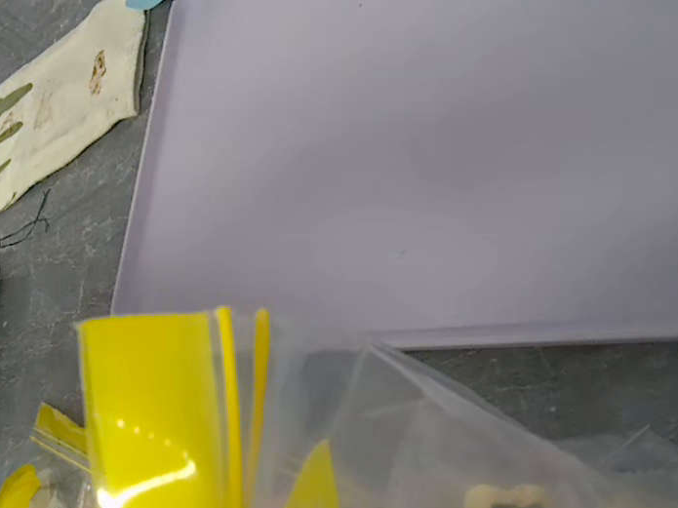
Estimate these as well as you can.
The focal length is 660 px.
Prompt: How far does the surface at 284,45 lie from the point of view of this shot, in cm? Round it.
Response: 41

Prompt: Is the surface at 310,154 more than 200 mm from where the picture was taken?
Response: Yes

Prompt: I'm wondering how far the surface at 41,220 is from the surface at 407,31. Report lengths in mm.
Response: 324

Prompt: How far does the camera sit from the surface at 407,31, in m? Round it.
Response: 0.36

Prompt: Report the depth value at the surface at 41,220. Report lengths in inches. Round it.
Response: 20

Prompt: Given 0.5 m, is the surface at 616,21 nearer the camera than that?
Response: Yes

